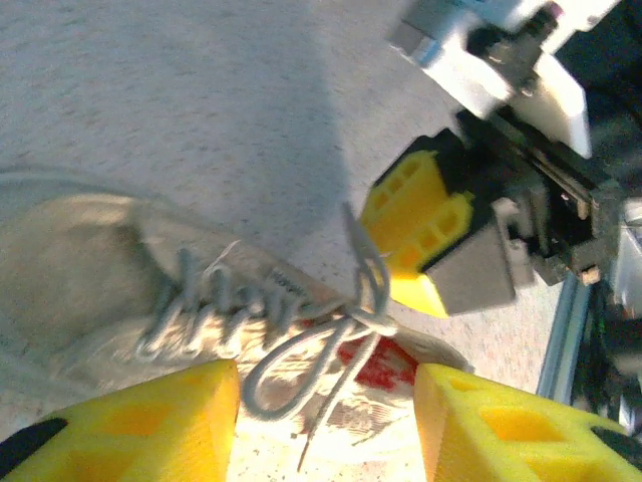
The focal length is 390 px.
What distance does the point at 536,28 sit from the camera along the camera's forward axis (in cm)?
12.4

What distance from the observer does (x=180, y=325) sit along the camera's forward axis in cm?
15.6

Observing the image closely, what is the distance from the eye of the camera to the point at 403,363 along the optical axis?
0.624 feet

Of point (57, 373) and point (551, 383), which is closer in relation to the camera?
point (57, 373)

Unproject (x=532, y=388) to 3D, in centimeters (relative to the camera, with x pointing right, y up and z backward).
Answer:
(19.7, -13.8, -36.2)

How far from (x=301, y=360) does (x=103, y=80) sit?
0.19 m

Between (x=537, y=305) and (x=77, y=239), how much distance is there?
1.389 feet

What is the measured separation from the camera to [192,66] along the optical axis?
0.26 meters

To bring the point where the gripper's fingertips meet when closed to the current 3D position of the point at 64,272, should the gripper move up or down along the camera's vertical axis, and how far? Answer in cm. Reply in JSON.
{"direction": "up", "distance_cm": 2.2}

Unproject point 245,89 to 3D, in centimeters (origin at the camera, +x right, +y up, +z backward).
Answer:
(-5.4, 10.7, -27.7)

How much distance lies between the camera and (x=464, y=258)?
15.9cm

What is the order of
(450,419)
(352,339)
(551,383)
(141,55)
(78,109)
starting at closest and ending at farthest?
(450,419), (352,339), (78,109), (141,55), (551,383)

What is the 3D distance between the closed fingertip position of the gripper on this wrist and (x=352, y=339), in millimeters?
78

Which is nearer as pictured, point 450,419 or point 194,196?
point 450,419

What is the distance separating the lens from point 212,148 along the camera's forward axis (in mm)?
247

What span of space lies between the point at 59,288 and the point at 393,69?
36.2 centimetres

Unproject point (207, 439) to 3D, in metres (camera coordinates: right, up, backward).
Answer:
(-0.021, -0.037, -0.072)

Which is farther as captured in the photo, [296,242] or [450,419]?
[296,242]

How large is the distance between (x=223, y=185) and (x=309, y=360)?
128mm

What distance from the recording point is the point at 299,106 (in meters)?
0.30

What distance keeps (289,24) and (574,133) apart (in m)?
0.26

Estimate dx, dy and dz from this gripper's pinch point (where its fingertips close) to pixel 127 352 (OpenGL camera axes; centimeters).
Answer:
(-7.3, -0.8, -5.1)

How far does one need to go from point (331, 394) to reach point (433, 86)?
376 mm

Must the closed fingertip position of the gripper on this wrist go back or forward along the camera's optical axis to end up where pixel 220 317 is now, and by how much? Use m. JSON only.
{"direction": "forward", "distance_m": 0.065}

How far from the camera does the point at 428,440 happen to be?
3.24 inches

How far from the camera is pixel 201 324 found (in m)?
0.16

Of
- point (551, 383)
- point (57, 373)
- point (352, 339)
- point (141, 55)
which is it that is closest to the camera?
point (57, 373)
